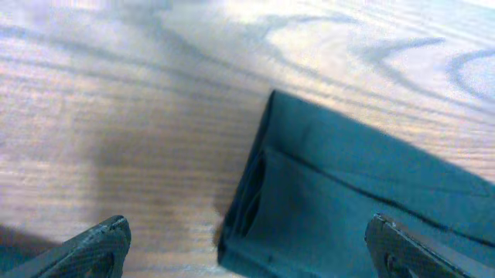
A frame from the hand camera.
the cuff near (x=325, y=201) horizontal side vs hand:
Right.
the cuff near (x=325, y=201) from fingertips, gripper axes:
54 mm to the right, 44 mm down, 69 mm forward.
